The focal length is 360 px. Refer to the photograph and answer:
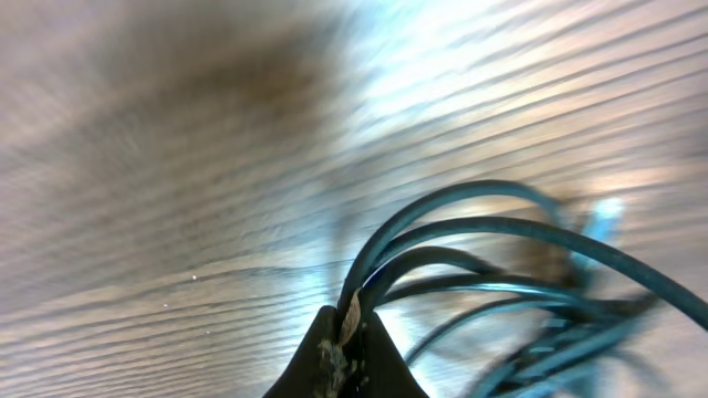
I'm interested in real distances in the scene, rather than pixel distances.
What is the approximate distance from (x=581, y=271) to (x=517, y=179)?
67 mm

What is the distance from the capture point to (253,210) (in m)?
0.147

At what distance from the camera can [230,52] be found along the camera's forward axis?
12.4 centimetres

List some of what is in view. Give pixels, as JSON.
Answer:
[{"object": "cables", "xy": [487, 239]}]

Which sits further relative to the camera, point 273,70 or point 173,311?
point 173,311

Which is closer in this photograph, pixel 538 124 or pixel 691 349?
pixel 538 124

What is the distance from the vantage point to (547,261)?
0.580ft

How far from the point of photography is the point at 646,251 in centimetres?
18.4

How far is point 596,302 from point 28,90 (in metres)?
0.267

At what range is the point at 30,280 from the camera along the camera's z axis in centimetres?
14.6

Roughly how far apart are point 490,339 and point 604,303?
65 mm

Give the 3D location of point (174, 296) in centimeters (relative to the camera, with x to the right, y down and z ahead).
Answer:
(-8.0, 4.3, 15.8)

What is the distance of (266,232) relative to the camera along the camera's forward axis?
0.498 feet

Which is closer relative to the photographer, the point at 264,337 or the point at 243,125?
the point at 243,125

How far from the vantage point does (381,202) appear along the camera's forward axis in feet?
0.503

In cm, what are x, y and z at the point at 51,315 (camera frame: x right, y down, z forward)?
(-13.2, 5.0, 15.4)

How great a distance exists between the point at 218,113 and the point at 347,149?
5.0 centimetres

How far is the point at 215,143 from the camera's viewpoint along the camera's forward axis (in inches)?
5.31
